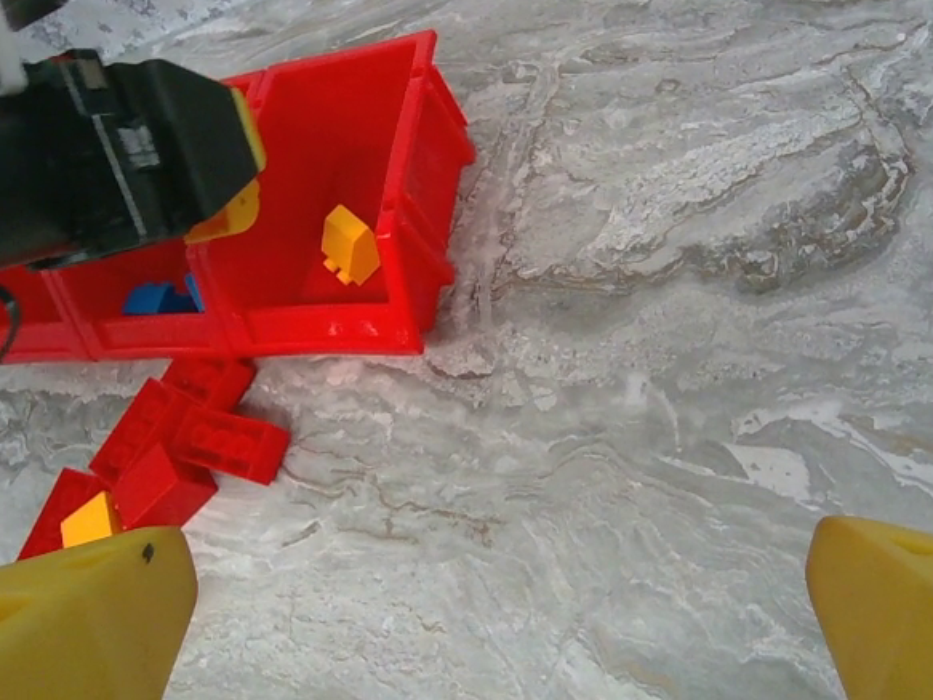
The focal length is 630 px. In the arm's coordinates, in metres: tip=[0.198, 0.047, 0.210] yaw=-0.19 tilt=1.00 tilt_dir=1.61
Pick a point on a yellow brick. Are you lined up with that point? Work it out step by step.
Yellow brick: pixel (93, 522)
Spot straight below the gripper: (668, 621)
Error right in the image ≈ -0.300 m
Error up in the image ≈ 0.058 m
Image right, in the arm's axes = (cos(yaw), sin(yaw)) = (cos(-0.19), sin(-0.19)) = (0.982, -0.189)
Image up, in the arm's axes = (-sin(yaw), cos(yaw)) = (0.189, 0.982)
Move = error right × image right + error up × image up = -0.300 × (0.982, -0.189) + 0.058 × (0.189, 0.982) = (-0.284, 0.114) m
Goal = tip + move = (0.198, 0.047) + (-0.284, 0.114) = (-0.086, 0.161) m
Distance to move = √((-0.284)² + 0.114²) = 0.306 m
Lined up (within 0.02 m)? 0.306 ≥ 0.02, so no
